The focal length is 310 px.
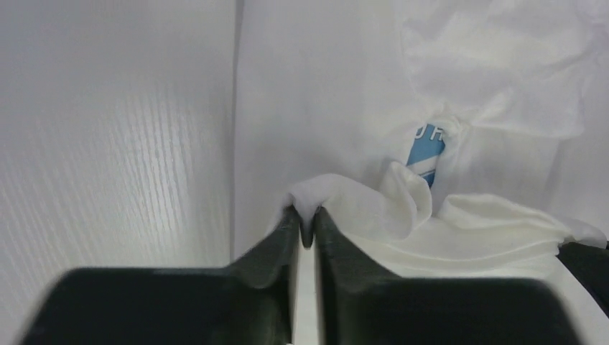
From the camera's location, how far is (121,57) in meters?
0.146

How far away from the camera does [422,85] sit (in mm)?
174

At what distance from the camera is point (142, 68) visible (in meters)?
0.150

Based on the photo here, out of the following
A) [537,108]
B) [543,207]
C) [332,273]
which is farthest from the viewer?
[543,207]

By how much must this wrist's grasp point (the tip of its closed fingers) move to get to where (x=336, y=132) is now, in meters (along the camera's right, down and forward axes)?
(0.016, -0.041, 0.024)

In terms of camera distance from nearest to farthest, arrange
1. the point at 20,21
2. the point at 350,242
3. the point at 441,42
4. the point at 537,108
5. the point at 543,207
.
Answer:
the point at 350,242 < the point at 20,21 < the point at 441,42 < the point at 537,108 < the point at 543,207

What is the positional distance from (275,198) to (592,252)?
199 mm

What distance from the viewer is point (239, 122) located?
0.167 meters

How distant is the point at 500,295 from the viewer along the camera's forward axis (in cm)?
3.3

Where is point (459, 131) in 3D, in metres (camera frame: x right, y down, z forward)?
(0.094, -0.028, 0.195)

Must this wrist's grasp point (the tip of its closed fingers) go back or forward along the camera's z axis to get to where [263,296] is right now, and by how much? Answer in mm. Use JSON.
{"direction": "back", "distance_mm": 105}

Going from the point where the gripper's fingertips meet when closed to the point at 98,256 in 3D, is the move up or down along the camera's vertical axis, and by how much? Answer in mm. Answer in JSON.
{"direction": "down", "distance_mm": 28}

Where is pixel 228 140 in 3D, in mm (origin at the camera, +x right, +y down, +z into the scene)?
(-45, -19, 172)

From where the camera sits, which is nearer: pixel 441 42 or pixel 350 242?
pixel 350 242

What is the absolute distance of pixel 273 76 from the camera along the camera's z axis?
16.1 cm

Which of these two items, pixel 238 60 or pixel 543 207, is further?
pixel 543 207

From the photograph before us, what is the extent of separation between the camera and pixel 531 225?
0.200m

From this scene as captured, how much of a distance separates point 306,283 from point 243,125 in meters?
0.104

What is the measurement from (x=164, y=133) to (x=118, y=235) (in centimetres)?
6.4

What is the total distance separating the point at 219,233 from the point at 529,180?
0.234 meters

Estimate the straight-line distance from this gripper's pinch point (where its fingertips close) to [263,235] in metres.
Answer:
0.051

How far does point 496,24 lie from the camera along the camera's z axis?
176 millimetres

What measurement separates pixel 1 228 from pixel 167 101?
0.105 metres

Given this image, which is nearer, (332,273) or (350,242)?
(332,273)

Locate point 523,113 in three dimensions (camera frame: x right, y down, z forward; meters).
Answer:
(0.133, -0.039, 0.191)

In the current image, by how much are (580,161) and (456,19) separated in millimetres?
181

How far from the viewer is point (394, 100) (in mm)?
172
